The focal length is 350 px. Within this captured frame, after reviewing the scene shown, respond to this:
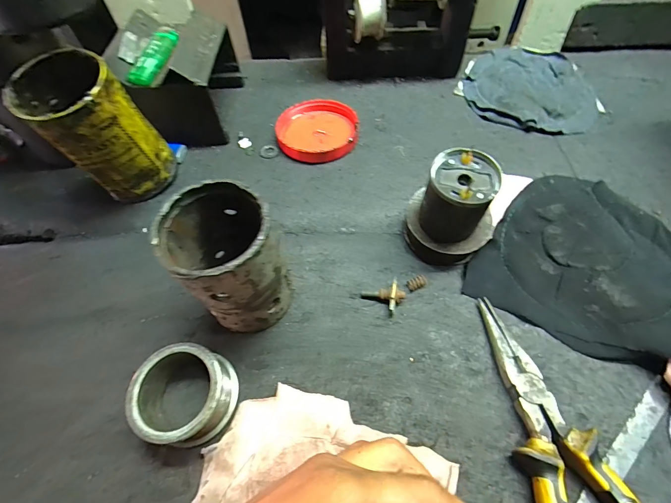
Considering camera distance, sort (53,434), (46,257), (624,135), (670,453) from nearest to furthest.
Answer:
(670,453), (53,434), (46,257), (624,135)

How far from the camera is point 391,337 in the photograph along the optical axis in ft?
0.882

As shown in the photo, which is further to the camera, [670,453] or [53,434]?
[53,434]

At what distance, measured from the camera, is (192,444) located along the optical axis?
0.235 metres

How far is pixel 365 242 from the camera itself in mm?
316

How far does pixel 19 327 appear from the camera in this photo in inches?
11.60

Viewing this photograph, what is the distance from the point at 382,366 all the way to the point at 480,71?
1.278 feet

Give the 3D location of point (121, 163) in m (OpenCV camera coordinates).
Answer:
(-0.188, -0.077, 0.304)

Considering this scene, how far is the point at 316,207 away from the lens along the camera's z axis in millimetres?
341

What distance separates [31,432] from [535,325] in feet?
1.246

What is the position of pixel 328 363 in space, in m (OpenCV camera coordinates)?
(-0.005, 0.085, 0.262)

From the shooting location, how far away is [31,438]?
0.248 metres

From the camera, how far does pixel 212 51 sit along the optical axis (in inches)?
14.06

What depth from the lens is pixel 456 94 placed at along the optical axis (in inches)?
16.76

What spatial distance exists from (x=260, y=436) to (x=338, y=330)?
0.091 m

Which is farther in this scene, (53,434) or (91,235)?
(91,235)

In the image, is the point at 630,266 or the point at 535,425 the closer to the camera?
the point at 535,425

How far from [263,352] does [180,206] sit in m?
0.126

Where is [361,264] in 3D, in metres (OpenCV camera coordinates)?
(0.023, 0.011, 0.304)

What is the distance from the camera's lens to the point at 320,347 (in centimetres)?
26.8

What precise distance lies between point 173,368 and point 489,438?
9.01 inches

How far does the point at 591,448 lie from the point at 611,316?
0.320 ft

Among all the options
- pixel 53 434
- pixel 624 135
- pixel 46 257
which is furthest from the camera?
pixel 624 135
